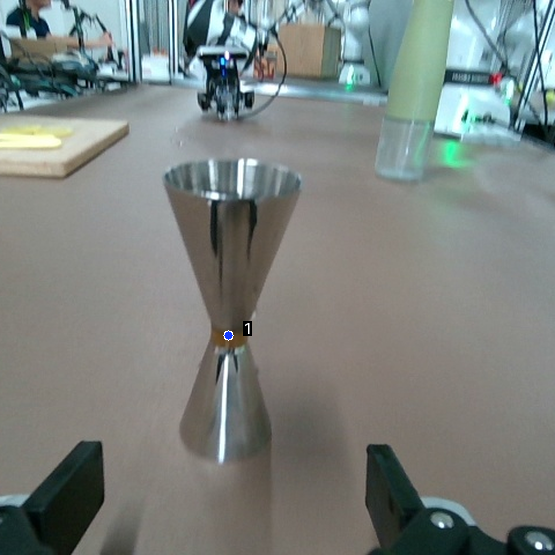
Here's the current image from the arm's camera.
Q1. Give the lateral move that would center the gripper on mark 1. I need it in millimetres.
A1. left 4 mm

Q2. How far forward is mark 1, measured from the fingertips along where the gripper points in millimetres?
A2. 11 mm

